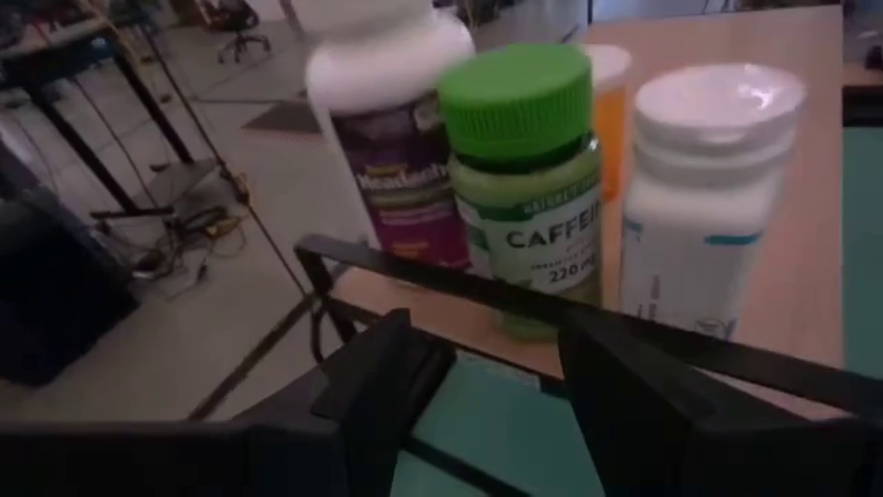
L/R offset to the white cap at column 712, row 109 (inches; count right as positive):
+2
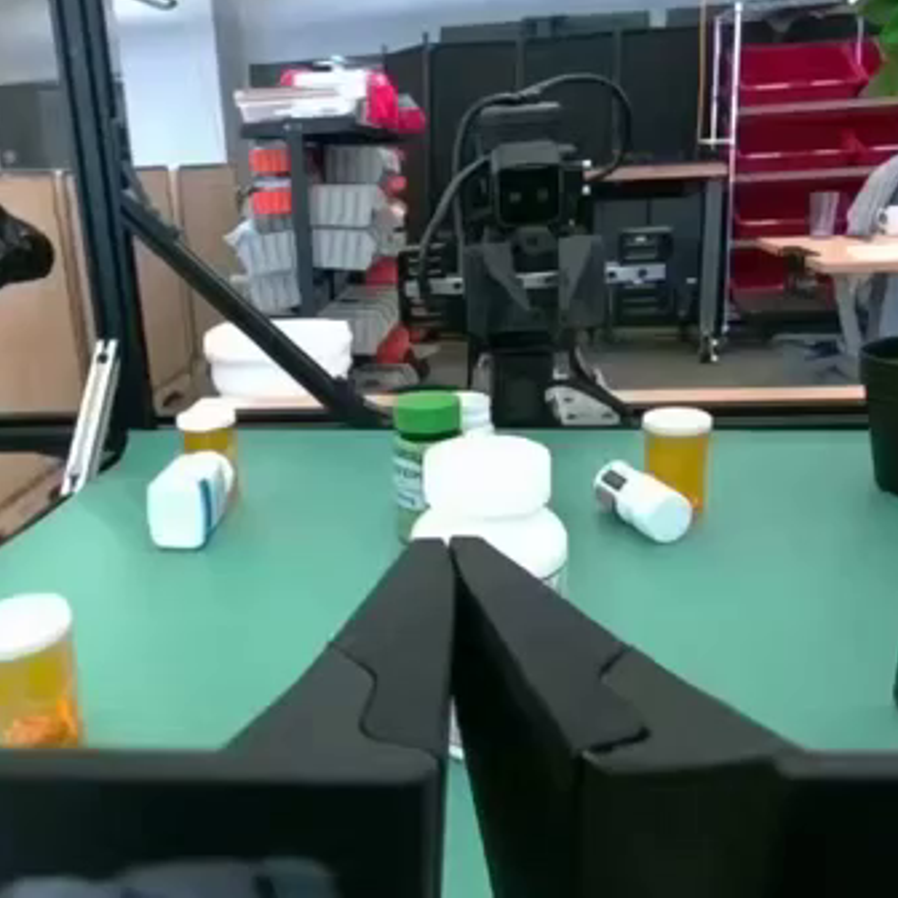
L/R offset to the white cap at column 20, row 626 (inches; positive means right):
-6
